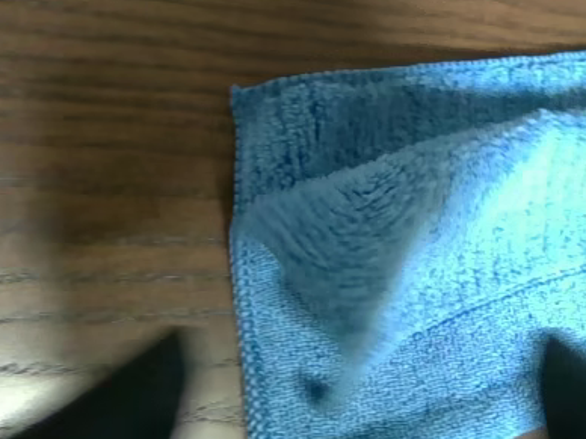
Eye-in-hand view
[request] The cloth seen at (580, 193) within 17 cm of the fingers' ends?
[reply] Yes.
